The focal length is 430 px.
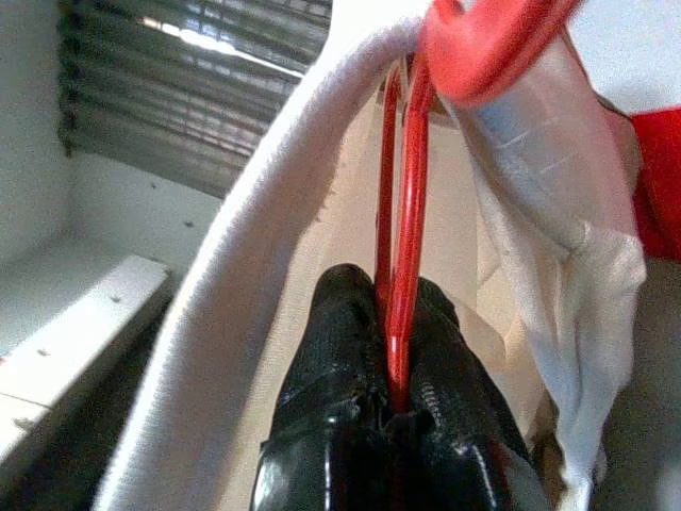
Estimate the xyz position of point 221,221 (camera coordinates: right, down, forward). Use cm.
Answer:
(-2.0, -0.5, 7.0)

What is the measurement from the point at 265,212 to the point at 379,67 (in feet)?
0.096

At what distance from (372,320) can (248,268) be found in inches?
0.92

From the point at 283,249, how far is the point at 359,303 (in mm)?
17

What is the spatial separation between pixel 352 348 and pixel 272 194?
0.089 feet

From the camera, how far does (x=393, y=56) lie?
0.066 m

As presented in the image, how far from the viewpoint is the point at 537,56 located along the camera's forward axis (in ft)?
0.165

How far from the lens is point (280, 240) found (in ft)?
0.244

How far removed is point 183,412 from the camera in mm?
73

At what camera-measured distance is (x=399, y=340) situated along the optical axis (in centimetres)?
6.4

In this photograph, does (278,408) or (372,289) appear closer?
(278,408)

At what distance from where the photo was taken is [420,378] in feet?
0.201

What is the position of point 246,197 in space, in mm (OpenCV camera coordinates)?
(-15, -9, 68)

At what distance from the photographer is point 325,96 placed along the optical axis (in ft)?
0.217

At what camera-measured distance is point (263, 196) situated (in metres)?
0.067
